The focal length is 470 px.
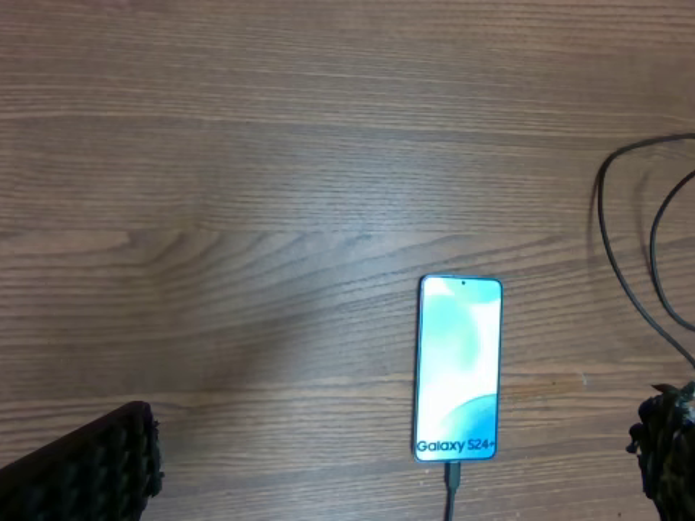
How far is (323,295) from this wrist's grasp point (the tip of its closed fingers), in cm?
29.7

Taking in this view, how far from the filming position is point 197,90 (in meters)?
0.383

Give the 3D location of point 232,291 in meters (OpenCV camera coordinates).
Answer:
(-0.090, 0.025, 0.380)

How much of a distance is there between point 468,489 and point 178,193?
0.348 metres

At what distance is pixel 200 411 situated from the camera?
14.64 inches

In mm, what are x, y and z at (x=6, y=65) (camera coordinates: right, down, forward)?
(-248, -142, 363)

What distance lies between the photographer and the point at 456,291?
0.400 m

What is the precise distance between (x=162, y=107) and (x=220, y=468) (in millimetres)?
284

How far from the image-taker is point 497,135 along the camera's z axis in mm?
422

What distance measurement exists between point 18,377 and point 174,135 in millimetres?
209

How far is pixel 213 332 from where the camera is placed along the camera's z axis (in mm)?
376

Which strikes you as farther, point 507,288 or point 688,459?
point 507,288

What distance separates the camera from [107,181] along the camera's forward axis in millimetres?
370

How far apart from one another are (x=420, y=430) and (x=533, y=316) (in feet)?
0.477

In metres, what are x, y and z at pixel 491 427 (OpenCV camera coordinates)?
(0.126, 0.146, 0.399)

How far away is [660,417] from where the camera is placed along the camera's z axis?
0.272ft

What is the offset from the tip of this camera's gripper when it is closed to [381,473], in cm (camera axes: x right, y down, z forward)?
(2.2, 14.5, 29.7)

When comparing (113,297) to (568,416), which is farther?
(568,416)

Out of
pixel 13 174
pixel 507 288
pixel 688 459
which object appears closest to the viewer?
pixel 688 459

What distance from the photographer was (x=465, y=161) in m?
0.416

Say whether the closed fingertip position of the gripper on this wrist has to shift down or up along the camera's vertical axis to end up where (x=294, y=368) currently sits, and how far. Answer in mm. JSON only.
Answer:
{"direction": "down", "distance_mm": 53}

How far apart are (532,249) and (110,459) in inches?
15.85

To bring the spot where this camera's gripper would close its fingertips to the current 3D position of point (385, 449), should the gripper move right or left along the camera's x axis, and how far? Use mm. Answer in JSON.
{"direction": "right", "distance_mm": 26}

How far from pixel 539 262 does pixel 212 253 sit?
0.286 meters

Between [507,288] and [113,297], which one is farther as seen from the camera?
[507,288]

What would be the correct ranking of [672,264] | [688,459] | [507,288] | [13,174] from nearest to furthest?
[688,459] < [13,174] < [507,288] < [672,264]

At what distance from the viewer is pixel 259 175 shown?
1.270 feet
